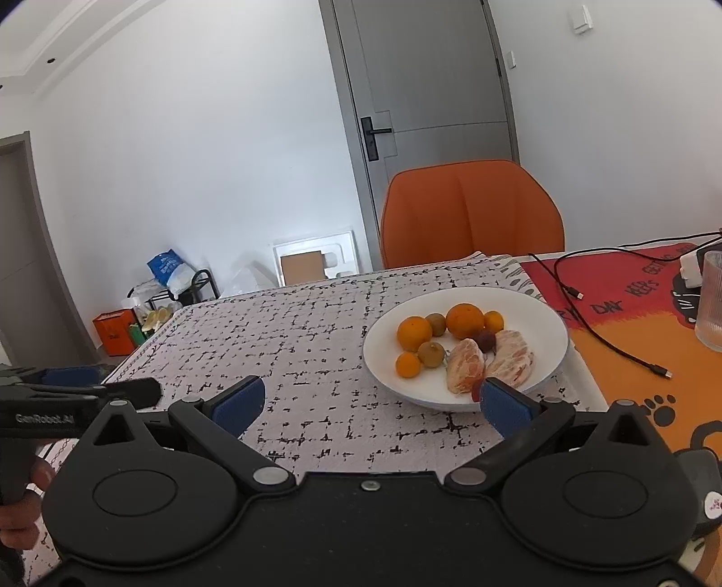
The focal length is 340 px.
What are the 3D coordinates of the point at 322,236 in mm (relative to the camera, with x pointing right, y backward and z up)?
(-264, -1834, 343)

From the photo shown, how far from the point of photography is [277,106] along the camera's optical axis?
1547mm

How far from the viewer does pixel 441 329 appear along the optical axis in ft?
1.234

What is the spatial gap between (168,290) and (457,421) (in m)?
2.045

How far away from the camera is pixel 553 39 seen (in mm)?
831

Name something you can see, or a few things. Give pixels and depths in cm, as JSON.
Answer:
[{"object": "white plate", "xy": [533, 312], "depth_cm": 34.2}, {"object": "orange-red mat", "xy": [632, 325], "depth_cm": 32.4}]

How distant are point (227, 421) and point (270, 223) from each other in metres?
1.870

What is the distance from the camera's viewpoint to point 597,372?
281mm

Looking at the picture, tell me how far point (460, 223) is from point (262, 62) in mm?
1485

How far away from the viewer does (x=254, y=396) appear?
0.118 meters

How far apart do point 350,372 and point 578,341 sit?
0.868ft

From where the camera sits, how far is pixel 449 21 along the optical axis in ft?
4.231

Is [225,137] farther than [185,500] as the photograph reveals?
Yes

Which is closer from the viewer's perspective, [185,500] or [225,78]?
[185,500]

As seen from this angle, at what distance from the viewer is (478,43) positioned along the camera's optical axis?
4.369 feet

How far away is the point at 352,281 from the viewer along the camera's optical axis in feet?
1.979

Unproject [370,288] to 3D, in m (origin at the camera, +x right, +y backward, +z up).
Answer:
(-0.001, -0.560, 0.017)

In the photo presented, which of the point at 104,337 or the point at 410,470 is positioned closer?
the point at 410,470
